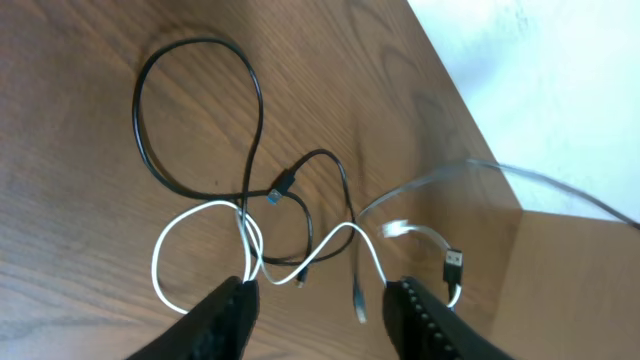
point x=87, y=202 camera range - 25 cm
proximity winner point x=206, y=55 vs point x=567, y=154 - point x=206, y=55
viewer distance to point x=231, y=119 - 32 cm
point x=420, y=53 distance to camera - 54 cm
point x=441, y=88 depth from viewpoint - 60 cm
